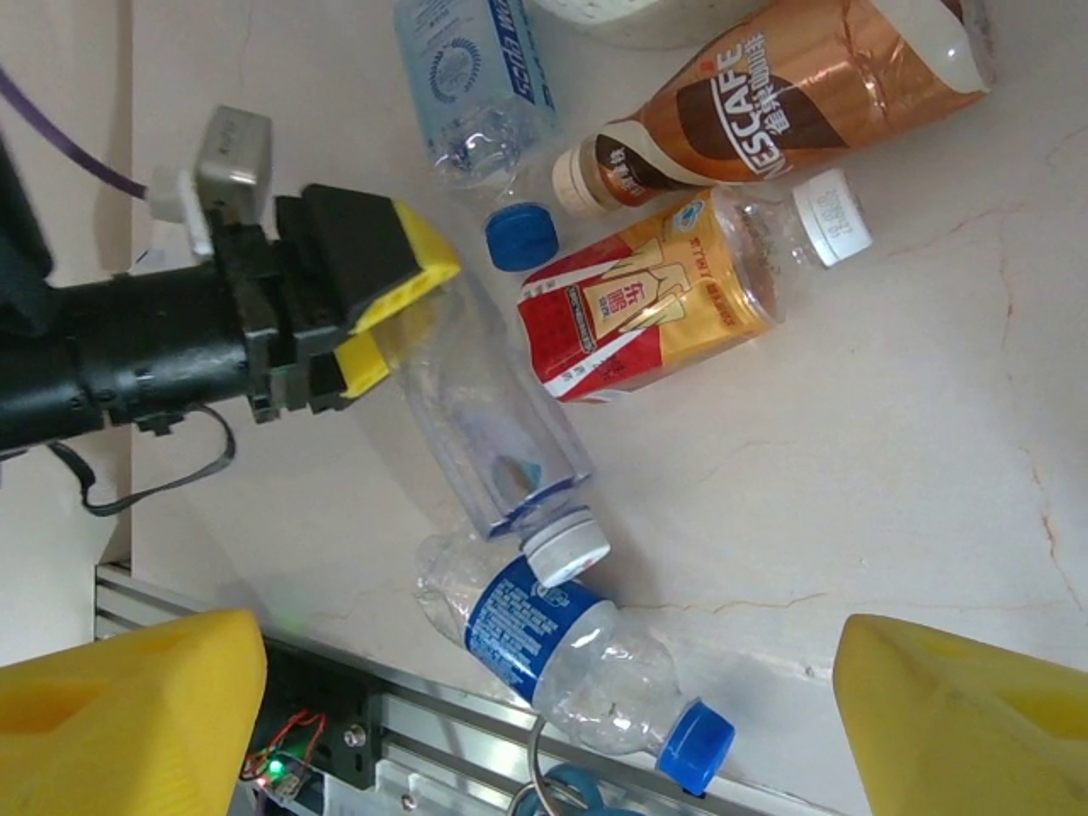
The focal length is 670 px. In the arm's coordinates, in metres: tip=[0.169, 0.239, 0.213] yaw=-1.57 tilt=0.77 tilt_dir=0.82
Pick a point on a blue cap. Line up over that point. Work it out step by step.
Blue cap: pixel (696, 748)
Going straight down, the gripper lands at: (847, 506)
Gap right in the image ~ -0.047 m
Gap up in the image ~ -0.092 m
Image right, in the arm's axes = (cos(yaw), sin(yaw)) = (cos(-1.57), sin(-1.57)) = (0.001, -1.000)
Image up, in the arm's axes = (-sin(yaw), cos(yaw)) = (1.000, 0.001)
Move = gap right * image right + gap up * image up = -0.047 * (0.001, -1.000) + (-0.092) * (1.000, 0.001) = (-0.092, 0.047) m
Goal = tip + move = (0.169, 0.239) + (-0.092, 0.047) = (0.077, 0.286) m
Length of the move = sqrt((-0.092)**2 + 0.047**2) = 0.103 m
Already lined up (within 0.02 m)? 0.103 >= 0.02, so no
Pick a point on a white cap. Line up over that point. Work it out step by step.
White cap: pixel (566, 549)
Going straight down, the gripper lands at: (847, 506)
Gap right in the image ~ -0.096 m
Gap up in the image ~ -0.019 m
Image right, in the arm's axes = (cos(yaw), sin(yaw)) = (cos(-1.57), sin(-1.57)) = (0.001, -1.000)
Image up, in the arm's axes = (-sin(yaw), cos(yaw)) = (1.000, 0.001)
Move = gap right * image right + gap up * image up = -0.096 * (0.001, -1.000) + (-0.019) * (1.000, 0.001) = (-0.019, 0.096) m
Goal = tip + move = (0.169, 0.239) + (-0.019, 0.096) = (0.150, 0.335) m
Length of the move = sqrt((-0.019)**2 + 0.096**2) = 0.098 m
Already lined up (within 0.02 m)? 0.098 >= 0.02, so no
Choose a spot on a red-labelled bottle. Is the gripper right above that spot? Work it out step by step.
Red-labelled bottle: pixel (655, 315)
Going straight down, the gripper lands at: (847, 506)
Gap right in the image ~ -0.054 m
Gap up in the image ~ 0.071 m
Image right, in the arm's axes = (cos(yaw), sin(yaw)) = (cos(-1.57), sin(-1.57)) = (0.001, -1.000)
Image up, in the arm's axes = (-sin(yaw), cos(yaw)) = (1.000, 0.001)
Move = gap right * image right + gap up * image up = -0.054 * (0.001, -1.000) + 0.071 * (1.000, 0.001) = (0.071, 0.054) m
Goal = tip + move = (0.169, 0.239) + (0.071, 0.054) = (0.240, 0.293) m
Length of the move = sqrt(0.071**2 + 0.054**2) = 0.089 m
Lined up (within 0.02 m)? 0.089 >= 0.02, so no
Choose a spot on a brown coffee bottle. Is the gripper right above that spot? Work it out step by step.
Brown coffee bottle: pixel (782, 94)
Going straight down, the gripper lands at: (847, 506)
Gap right in the image ~ -0.007 m
Gap up in the image ~ 0.139 m
Image right, in the arm's axes = (cos(yaw), sin(yaw)) = (cos(-1.57), sin(-1.57)) = (0.001, -1.000)
Image up, in the arm's axes = (-sin(yaw), cos(yaw)) = (1.000, 0.001)
Move = gap right * image right + gap up * image up = -0.007 * (0.001, -1.000) + 0.139 * (1.000, 0.001) = (0.139, 0.007) m
Goal = tip + move = (0.169, 0.239) + (0.139, 0.007) = (0.308, 0.246) m
Length of the move = sqrt(0.139**2 + 0.007**2) = 0.139 m
Lined up (within 0.02 m)? 0.139 >= 0.02, so no
